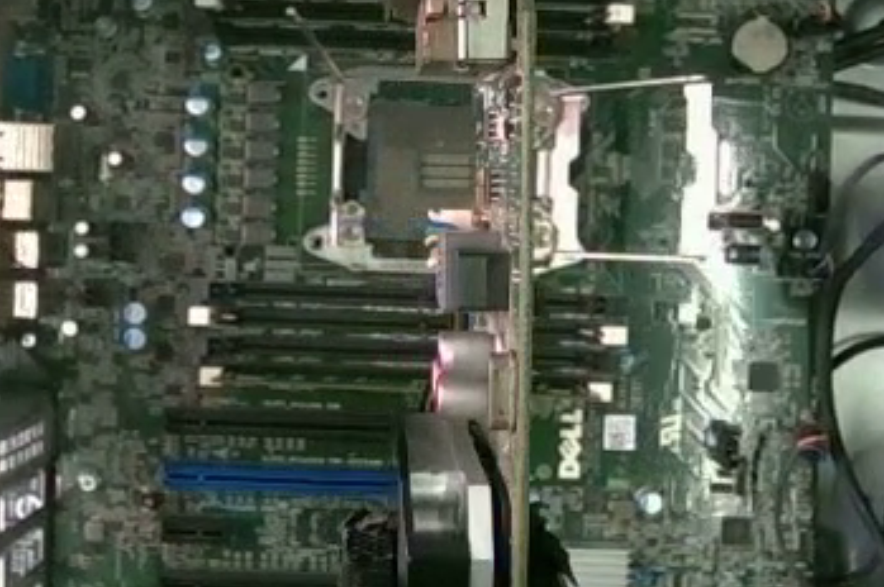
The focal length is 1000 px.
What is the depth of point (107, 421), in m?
0.373
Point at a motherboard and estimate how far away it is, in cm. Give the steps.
Location: (264, 173)
Edge pixels: (24, 284), (807, 297)
Span in the image = sqrt((807 - 24)**2 + (297 - 284)**2) = 783 px
Real span ~ 28.7 cm
Depth = focal length * real span / span in the image = 1000 * 28.7 / 783 = 36.7 cm
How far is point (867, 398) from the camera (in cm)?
38.1
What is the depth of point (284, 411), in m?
0.370
